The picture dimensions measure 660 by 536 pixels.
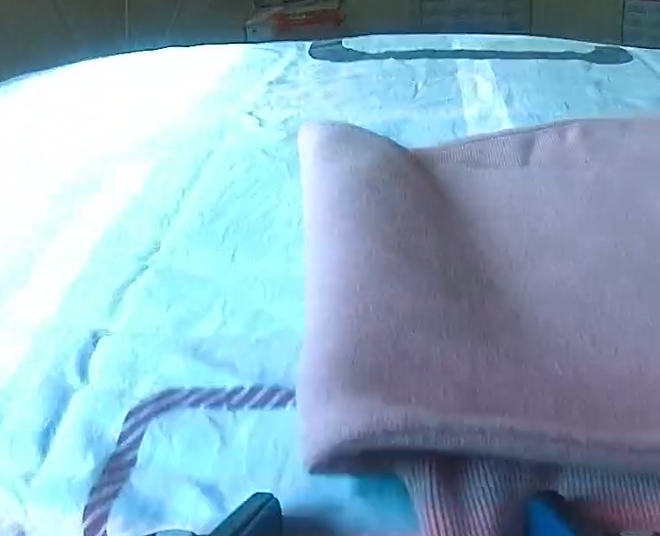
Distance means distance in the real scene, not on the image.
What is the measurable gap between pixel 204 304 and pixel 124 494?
0.282 feet

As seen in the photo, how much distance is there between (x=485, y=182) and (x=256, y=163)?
0.385ft

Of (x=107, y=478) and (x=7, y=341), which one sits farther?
(x=7, y=341)

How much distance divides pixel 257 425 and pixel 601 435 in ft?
0.314

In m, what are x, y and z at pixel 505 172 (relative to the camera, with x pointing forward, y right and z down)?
(0.291, 0.079, -0.045)

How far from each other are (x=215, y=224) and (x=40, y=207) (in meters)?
0.112

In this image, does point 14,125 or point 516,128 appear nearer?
point 516,128

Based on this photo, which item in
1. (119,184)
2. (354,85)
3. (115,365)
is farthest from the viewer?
(354,85)

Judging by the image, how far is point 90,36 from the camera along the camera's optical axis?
116.2 cm

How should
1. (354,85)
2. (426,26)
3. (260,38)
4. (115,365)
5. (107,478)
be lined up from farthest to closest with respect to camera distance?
(426,26) → (260,38) → (354,85) → (115,365) → (107,478)

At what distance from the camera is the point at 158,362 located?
214mm

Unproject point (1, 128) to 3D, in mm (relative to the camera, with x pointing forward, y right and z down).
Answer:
(434, -244, -109)

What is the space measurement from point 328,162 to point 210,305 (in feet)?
0.237

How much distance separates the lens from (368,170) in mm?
246

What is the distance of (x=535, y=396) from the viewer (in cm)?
16.3

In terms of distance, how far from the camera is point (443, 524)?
5.52 inches

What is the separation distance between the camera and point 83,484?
173 millimetres

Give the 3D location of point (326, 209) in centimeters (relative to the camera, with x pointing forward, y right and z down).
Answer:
(23.0, -0.1, -2.1)

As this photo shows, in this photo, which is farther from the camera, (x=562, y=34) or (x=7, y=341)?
(x=562, y=34)

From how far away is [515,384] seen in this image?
0.548 feet

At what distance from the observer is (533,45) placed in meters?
0.479

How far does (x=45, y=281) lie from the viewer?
0.872 ft

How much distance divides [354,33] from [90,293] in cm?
227.1
